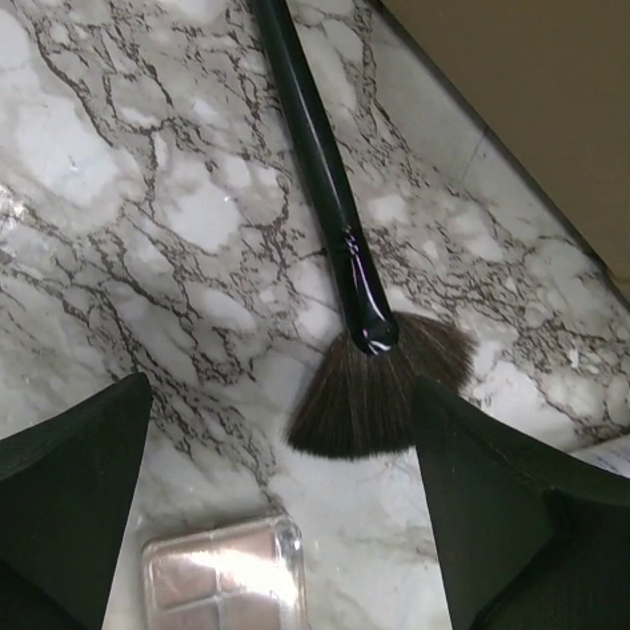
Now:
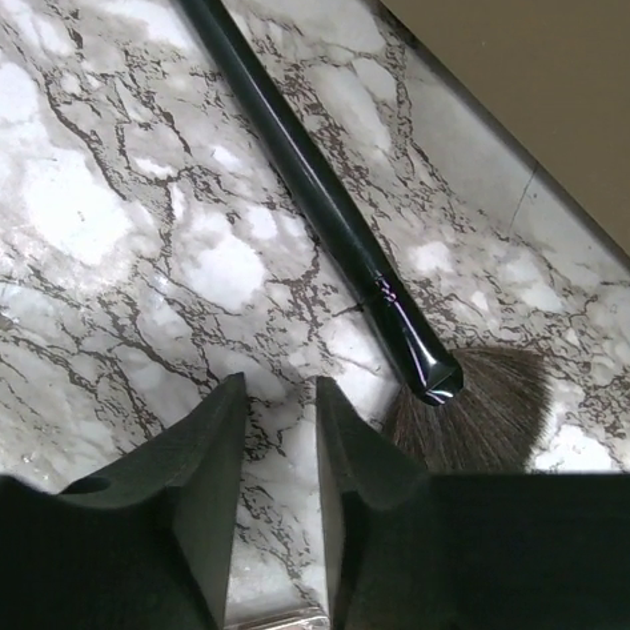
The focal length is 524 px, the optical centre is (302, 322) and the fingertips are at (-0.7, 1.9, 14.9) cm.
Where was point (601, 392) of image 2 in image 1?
[533, 333]
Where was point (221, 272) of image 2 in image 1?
[200, 216]
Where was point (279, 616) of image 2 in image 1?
[249, 516]
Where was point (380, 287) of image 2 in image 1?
[345, 238]
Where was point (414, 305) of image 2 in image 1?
[370, 254]
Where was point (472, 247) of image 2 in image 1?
[425, 200]
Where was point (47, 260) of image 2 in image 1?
[41, 200]
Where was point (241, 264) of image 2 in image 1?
[218, 209]
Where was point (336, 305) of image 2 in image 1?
[303, 249]
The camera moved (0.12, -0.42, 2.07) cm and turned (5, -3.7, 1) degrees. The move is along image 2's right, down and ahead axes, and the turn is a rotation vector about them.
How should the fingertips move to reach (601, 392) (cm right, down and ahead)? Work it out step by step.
Match in image 1: (533, 333)
Lens distortion: small, but there's too little parallax to triangulate reliably
Depth ≈ 19.4 cm
Right of the camera = (x − centre x) × depth / focal length = (601 − 302) × 19.4 / 524 = 11.1 cm
Down from the camera = (y − centre y) × depth / focal length = (392 − 322) × 19.4 / 524 = 2.6 cm
From the fingertips = (right, down, depth) − fingertips = (11.1, 2.6, 19.4) − (-0.7, 1.9, 14.9) = (11.8, 0.7, 4.5) cm
Between the fingers? no
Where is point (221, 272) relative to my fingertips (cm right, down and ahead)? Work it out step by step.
Match in image 1: (200, 216)
Lens distortion: small
With the camera's turn undone = (200, 216) rotated by (-5, 3.7, -1) degrees = (234, 265)
Disparity in x = 234 − 221 = 13 px
Pixels from centre = 234 − 302 = -68 px
Depth = (focal length × move right − pixels from centre × move ahead) / disparity = (524 × 0.12 − (-68) × 2.07) / 13 = (62.88 − (-140.76)) / 13 = 203.64 / 13 = 15.7 cm
Right of the camera = (x − centre x) × depth / focal length = (221 − 302) × 15.7 / 524 = -2.4 cm
Down from the camera = (y − centre y) × depth / focal length = (272 − 322) × 15.7 / 524 = -1.5 cm
From the fingertips = (right, down, depth) − fingertips = (-2.4, -1.5, 15.7) − (-0.7, 1.9, 14.9) = (-1.7, -3.4, 0.8) cm
Between the fingers? no
